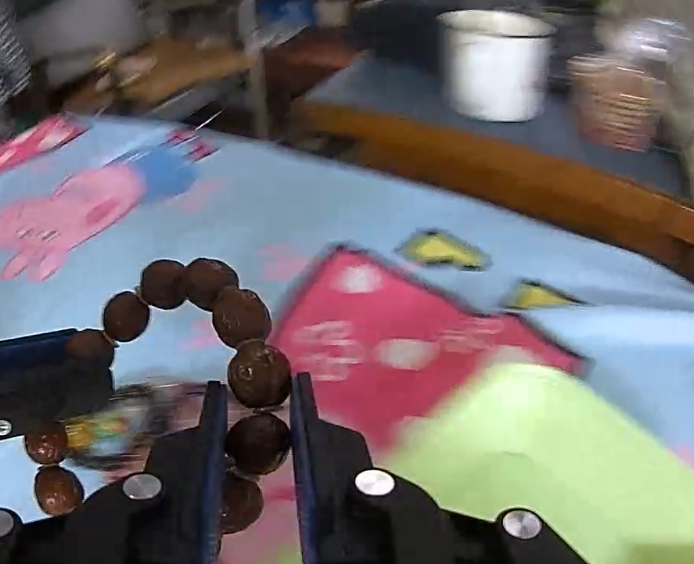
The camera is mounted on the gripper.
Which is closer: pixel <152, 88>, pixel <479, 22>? I'd say pixel <479, 22>.
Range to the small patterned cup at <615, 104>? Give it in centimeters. Looks like 38.3 centimetres.
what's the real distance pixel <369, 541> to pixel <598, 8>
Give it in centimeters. I'd say 99.3 centimetres.
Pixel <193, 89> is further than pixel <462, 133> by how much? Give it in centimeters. My estimate is 95.5 centimetres.
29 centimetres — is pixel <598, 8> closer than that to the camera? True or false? false
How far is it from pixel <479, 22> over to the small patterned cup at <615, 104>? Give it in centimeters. Somewhere around 15.9 centimetres.
